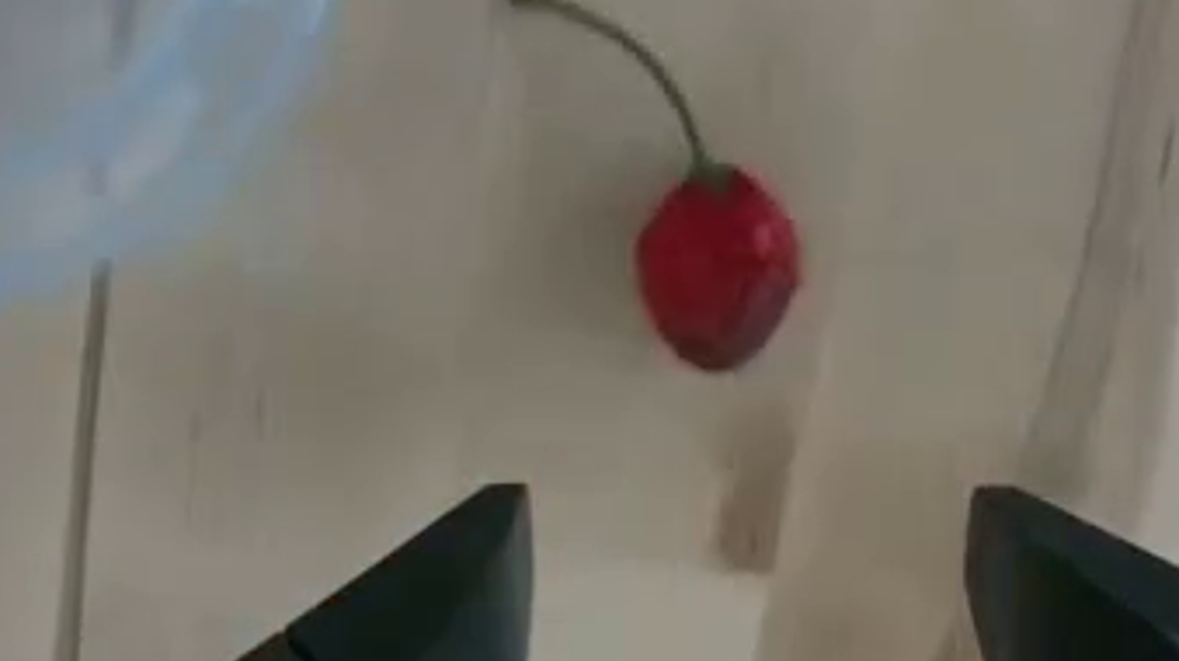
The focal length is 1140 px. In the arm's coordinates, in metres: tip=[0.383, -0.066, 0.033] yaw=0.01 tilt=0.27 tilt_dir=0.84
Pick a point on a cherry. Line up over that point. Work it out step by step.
Cherry: pixel (711, 266)
Spot straight below the gripper: (702, 449)
Offset right in the image ≈ -0.001 m
Offset up in the image ≈ 0.024 m
Image right, in the arm's axes = (cos(yaw), sin(yaw)) = (cos(0.01), sin(0.01)) = (1.000, 0.010)
Image up, in the arm's axes = (-sin(yaw), cos(yaw)) = (-0.010, 1.000)
Move = offset right * image right + offset up * image up = -0.001 * (1.000, 0.010) + 0.024 * (-0.010, 1.000) = (-0.001, 0.024) m
New position = tip + move = (0.383, -0.066) + (-0.001, 0.024) = (0.382, -0.042) m
Distance to move = sqrt((-0.001)^2 + 0.024^2) = 0.024 m
Lined up before the move (within 0.02 m)? 0.024 >= 0.02, so no
